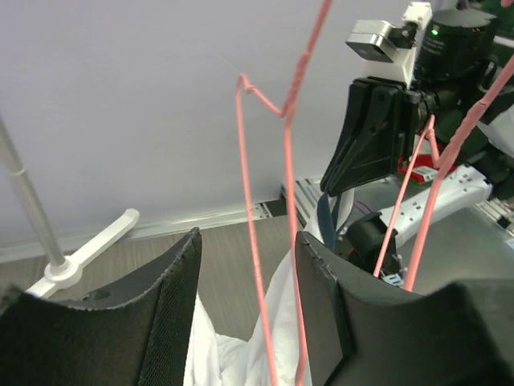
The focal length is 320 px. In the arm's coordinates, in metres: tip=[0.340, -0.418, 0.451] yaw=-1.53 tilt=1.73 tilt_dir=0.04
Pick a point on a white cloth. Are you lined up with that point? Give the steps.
White cloth: pixel (220, 361)
Where the gripper would land if it went straight down: below the picture
Offset right in the picture ≈ -0.034 m
Offset up in the picture ≈ 0.107 m
Picture right, in the arm's axes = (cos(yaw), sin(yaw)) = (cos(-1.53), sin(-1.53)) = (0.041, -0.999)
Picture up, in the arm's axes = (-sin(yaw), cos(yaw)) = (0.999, 0.041)
Move = offset right × picture right + offset up × picture up = -0.034 × (0.041, -0.999) + 0.107 × (0.999, 0.041) = (0.105, 0.038) m
New position = tip + move = (0.340, -0.418) + (0.105, 0.038) = (0.445, -0.380) m
Distance to move = √(0.105² + 0.038²) = 0.112 m
Lined up (within 0.02 m)? 0.112 ≥ 0.02, so no
